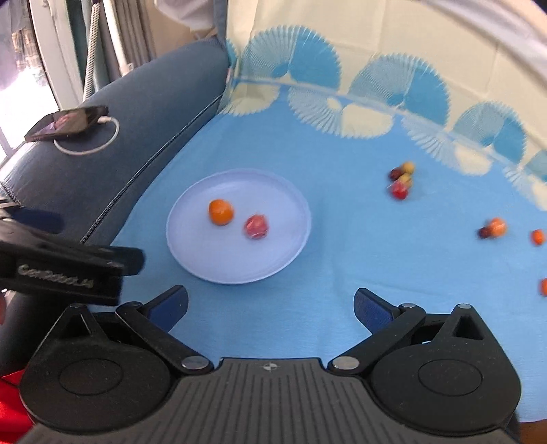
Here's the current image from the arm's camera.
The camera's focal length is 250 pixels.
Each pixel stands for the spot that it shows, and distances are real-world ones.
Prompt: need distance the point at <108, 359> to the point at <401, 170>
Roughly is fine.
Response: Close to 50 cm.

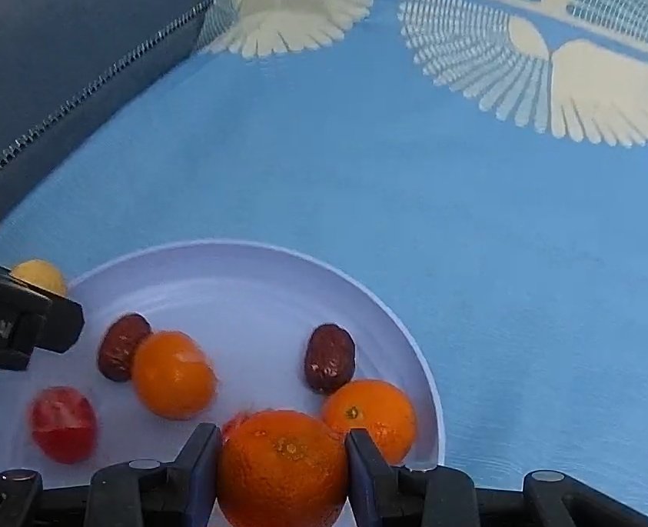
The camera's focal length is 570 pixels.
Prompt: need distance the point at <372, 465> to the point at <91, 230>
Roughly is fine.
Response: Close to 26 cm.

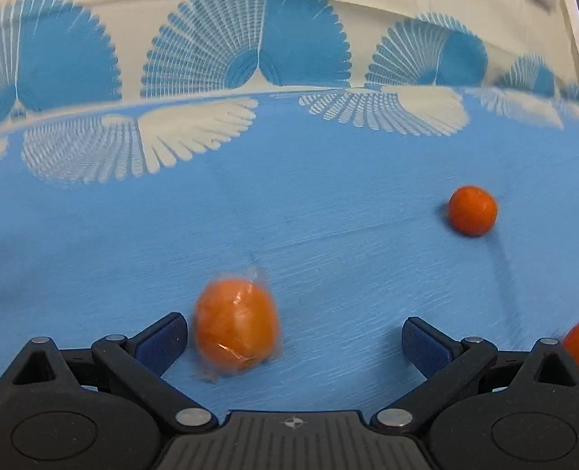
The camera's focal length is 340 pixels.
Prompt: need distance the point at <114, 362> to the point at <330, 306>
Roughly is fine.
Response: Close to 11 cm.

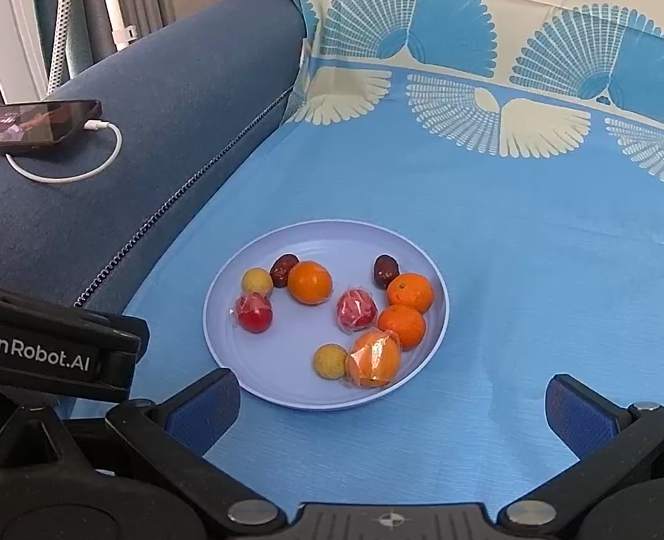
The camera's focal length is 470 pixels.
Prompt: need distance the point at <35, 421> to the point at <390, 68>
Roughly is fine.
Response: Close to 70 cm.

